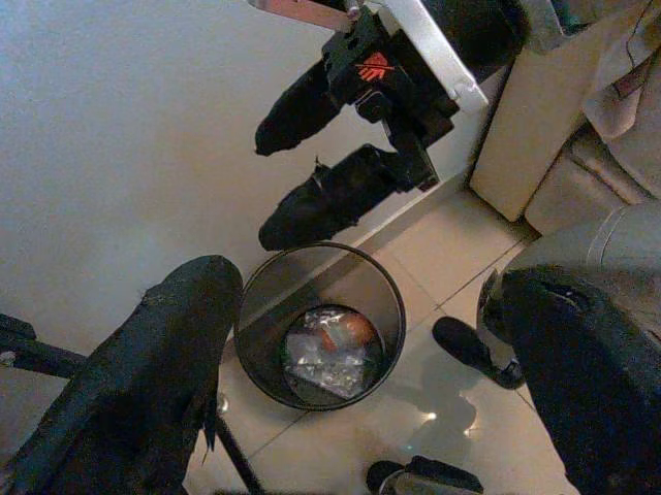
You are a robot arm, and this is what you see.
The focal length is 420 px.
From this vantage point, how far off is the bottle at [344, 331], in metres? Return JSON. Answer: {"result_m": 0.827}
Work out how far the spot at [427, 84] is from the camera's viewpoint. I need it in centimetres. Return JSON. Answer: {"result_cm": 15.6}
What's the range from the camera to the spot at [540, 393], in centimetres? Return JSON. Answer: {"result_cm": 8.5}
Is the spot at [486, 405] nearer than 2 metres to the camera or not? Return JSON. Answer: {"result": true}
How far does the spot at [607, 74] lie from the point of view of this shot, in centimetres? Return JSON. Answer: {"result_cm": 54.4}
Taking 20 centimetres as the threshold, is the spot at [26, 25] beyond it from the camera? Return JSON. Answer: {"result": true}
